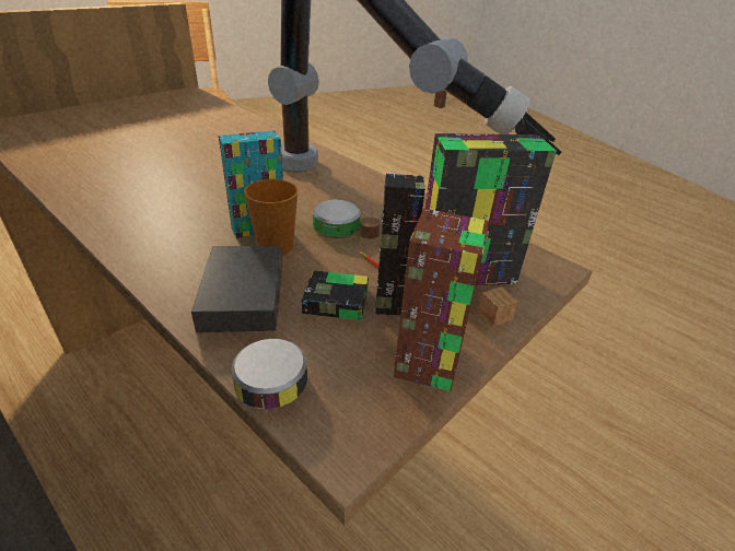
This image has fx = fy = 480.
Operator: What's the depth to the box at <246, 170>? A rough figure will do.
Robot: about 76cm
Operator: What's the depth to the cylinder at <370, 227>? A rough figure will do.
Robot: about 83cm
Operator: What's the depth to the spot at <265, 156>? A rough figure will do.
Robot: about 76cm
Operator: What's the depth to the cube at <497, 306>? A rough figure will do.
Robot: about 65cm
Operator: What's the depth to the spot at <104, 546>? A rough figure will do.
Robot: about 114cm
Operator: What's the depth to the spot at <53, 85>? A rough figure will do.
Robot: about 124cm
Operator: Which is more close to camera, the spot at <444, 305> or the spot at <279, 532>?
Robot: the spot at <444, 305>
Operator: how much deeper in the frame is the spot at <675, 484> than the spot at <454, 312>
A rough figure will do.
Robot: about 80cm
